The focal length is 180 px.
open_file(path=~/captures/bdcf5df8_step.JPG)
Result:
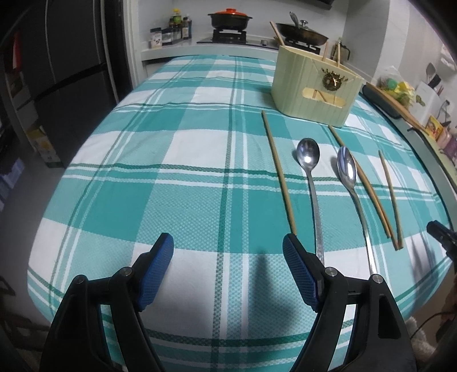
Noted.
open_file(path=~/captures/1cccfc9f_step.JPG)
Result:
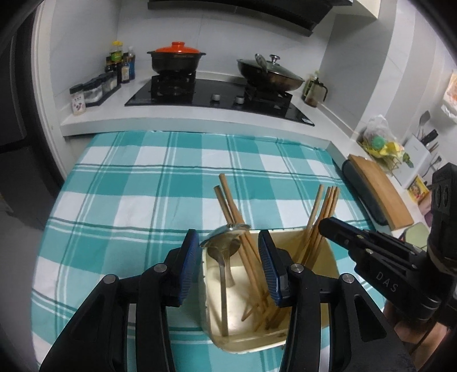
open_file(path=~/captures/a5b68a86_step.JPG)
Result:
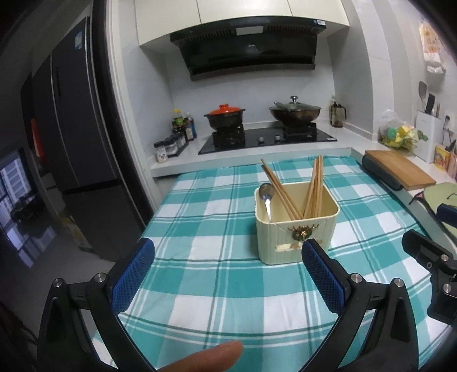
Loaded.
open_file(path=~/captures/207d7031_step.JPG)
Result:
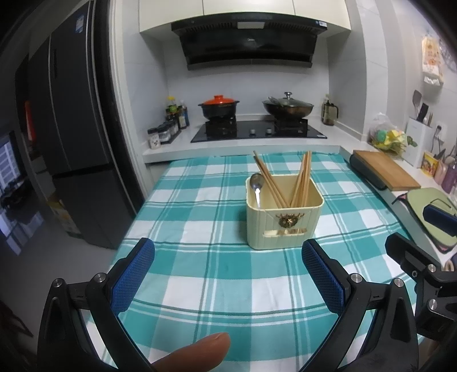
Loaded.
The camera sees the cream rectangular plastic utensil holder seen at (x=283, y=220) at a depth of 329 millimetres.
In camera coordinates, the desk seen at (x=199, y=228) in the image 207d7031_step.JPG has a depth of 461 millimetres.
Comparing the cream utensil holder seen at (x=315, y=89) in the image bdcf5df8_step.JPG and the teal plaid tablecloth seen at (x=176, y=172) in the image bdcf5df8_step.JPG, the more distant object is the cream utensil holder.
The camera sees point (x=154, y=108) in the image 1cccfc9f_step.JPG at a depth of 503 millimetres.
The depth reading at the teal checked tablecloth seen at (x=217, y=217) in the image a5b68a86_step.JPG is 522 millimetres.
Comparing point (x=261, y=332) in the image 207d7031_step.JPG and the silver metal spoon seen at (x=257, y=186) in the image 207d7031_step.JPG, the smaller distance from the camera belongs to point (x=261, y=332) in the image 207d7031_step.JPG.
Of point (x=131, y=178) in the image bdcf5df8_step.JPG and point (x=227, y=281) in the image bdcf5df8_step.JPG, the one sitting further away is point (x=131, y=178) in the image bdcf5df8_step.JPG.
